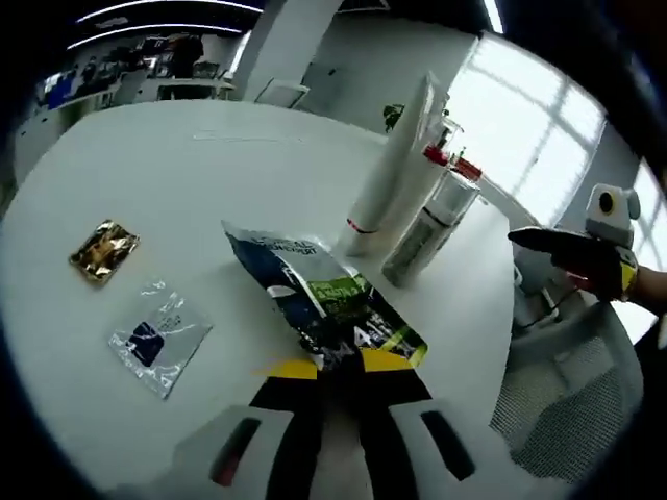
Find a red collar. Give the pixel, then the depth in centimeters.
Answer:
[437, 155], 19.1 centimeters

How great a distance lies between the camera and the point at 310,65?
264.2 centimetres

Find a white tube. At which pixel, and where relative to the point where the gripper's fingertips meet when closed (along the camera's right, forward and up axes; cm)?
(402, 168), offset (5.6, 4.5, 11.8)

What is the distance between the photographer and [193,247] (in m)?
0.157

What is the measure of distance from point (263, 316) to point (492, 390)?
0.232 meters

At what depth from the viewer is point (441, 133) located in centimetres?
18.4

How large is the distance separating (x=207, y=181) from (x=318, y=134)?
1.585 ft

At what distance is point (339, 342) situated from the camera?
0.113 metres

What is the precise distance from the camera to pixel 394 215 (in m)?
0.218

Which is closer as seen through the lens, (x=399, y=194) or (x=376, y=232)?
(x=399, y=194)

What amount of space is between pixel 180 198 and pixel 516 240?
1.237ft

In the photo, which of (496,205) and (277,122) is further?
(496,205)

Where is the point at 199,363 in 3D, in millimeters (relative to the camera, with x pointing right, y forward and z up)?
(-82, 98, -68)

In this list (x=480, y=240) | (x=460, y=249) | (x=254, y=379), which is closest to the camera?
(x=254, y=379)

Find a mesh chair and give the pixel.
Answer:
(568, 406)

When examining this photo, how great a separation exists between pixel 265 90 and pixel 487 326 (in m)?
1.220

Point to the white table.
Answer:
(155,168)

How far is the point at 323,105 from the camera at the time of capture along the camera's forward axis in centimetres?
276.6

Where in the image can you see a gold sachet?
[104,250]

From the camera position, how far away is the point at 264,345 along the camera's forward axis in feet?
0.412

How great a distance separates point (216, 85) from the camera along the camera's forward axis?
4.924 ft

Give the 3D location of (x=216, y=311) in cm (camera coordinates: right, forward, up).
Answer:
(-8.3, 12.8, -4.3)
